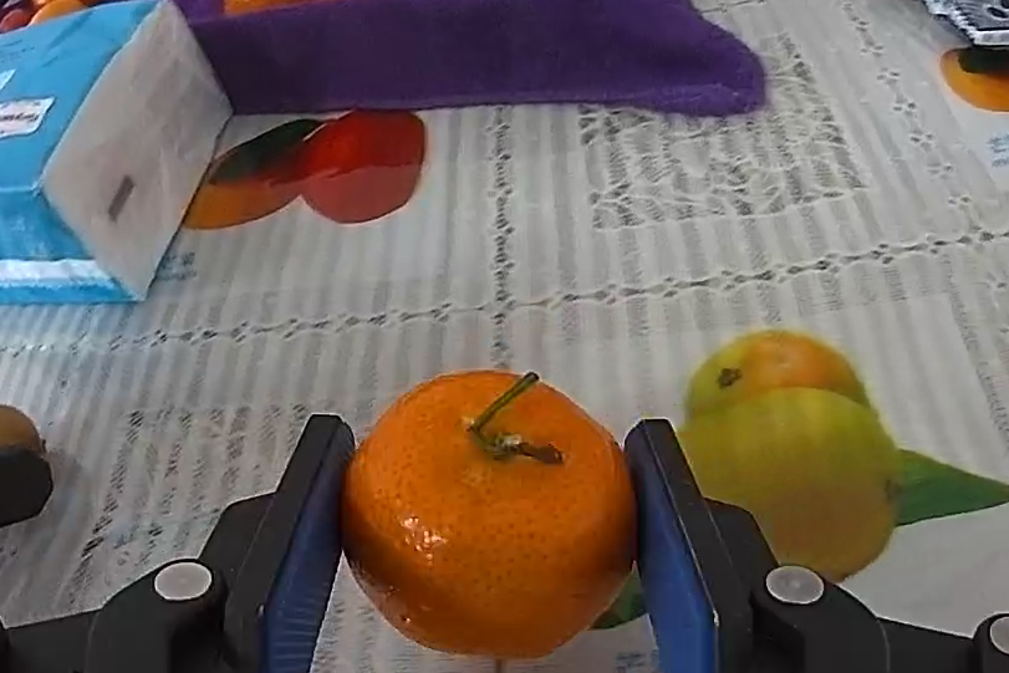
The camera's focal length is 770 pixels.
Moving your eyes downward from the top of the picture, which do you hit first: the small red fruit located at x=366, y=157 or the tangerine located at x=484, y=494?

the small red fruit

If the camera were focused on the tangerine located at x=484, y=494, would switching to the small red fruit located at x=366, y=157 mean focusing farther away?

yes

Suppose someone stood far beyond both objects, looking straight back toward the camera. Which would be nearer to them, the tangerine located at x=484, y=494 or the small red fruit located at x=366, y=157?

the small red fruit

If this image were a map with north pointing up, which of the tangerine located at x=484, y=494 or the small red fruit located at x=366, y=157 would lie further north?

the small red fruit

